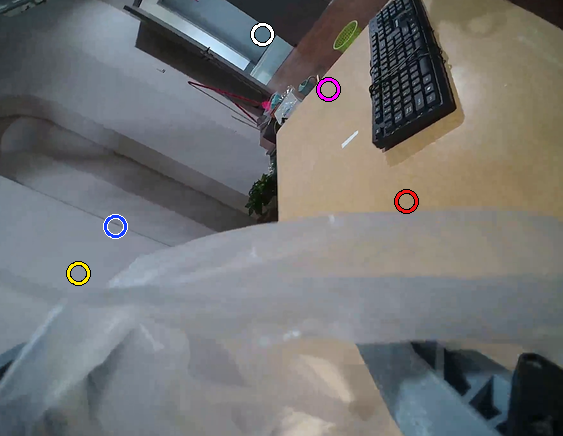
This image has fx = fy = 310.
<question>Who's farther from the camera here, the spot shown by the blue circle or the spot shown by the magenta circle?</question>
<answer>the spot shown by the blue circle</answer>
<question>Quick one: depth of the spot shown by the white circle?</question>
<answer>5.85 meters</answer>
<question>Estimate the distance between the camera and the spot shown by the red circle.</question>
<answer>0.45 meters</answer>
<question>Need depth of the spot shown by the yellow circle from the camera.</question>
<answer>1.38 meters</answer>
